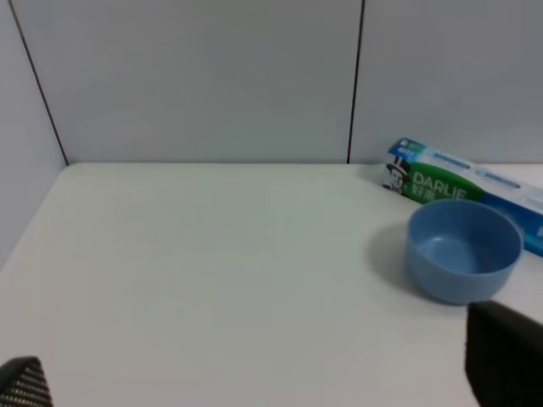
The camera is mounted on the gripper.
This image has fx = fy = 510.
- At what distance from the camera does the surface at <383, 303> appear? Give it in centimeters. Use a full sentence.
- The distance between the lens and the surface at <383, 303> is 54.6 centimeters.
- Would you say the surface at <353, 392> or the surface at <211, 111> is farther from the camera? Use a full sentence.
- Between the surface at <353, 392> and the surface at <211, 111>, the object deeper in the scene is the surface at <211, 111>.
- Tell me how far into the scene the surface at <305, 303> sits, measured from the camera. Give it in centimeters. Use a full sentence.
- From the viewpoint of this photo, the surface at <305, 303> is 54.4 centimeters away.
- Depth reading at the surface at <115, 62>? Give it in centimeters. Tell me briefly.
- The scene depth at the surface at <115, 62> is 64.7 centimeters.
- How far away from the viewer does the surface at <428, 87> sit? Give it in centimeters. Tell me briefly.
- The depth of the surface at <428, 87> is 66.6 centimeters.
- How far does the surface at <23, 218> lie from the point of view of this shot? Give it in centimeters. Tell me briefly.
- The depth of the surface at <23, 218> is 63.4 centimeters.
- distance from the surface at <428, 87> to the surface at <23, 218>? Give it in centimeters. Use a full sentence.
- The surface at <428, 87> and the surface at <23, 218> sit about 53.1 centimeters from each other.
